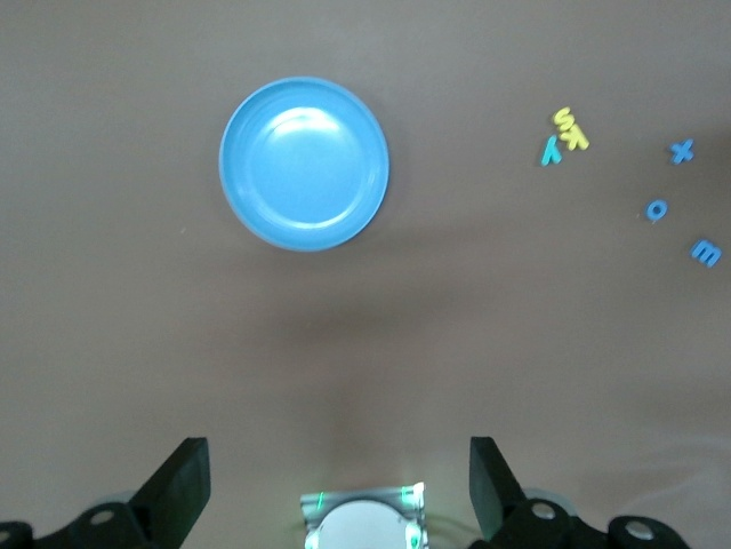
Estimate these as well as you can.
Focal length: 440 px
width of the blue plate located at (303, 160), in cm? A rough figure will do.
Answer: About 20 cm.
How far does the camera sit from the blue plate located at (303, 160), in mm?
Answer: Approximately 533 mm.
